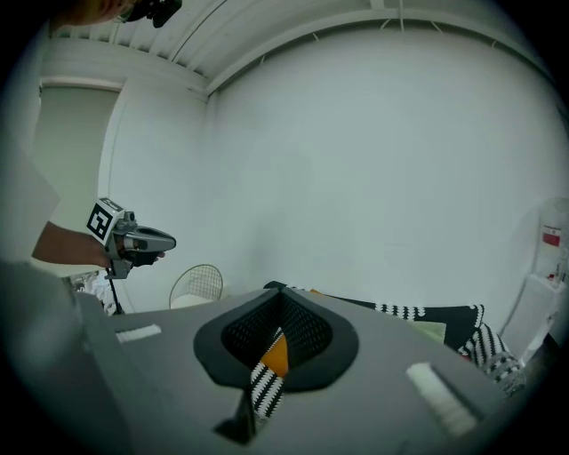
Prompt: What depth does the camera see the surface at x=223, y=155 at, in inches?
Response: 53.6 in, roughly.

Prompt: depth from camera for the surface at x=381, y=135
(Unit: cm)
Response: 66.7 cm or so.

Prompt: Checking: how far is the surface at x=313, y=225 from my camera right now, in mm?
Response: Estimated at 993 mm.

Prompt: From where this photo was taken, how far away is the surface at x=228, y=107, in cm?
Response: Estimated at 127.8 cm.

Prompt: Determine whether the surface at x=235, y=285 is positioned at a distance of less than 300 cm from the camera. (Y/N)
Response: Y

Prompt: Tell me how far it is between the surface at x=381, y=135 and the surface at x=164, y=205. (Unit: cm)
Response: My estimate is 203.1 cm.

